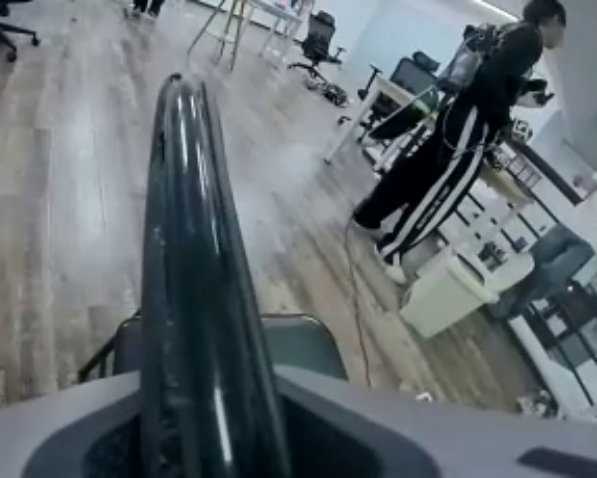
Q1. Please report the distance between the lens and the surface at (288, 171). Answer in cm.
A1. Looks like 205.1 centimeters.

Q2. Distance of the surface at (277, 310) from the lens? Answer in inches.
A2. Maybe 47.6 inches.

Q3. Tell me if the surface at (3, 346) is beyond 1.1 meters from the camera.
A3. No.

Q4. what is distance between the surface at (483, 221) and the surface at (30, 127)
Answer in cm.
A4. It's about 290.7 centimeters.

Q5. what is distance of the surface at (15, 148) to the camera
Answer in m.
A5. That's 0.920 meters.

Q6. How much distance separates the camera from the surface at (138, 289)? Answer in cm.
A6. Roughly 91.4 centimeters.

